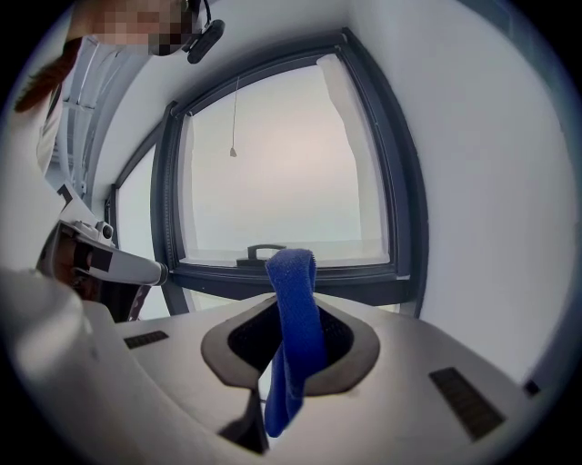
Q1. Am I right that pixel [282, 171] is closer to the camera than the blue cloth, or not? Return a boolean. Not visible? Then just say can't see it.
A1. false

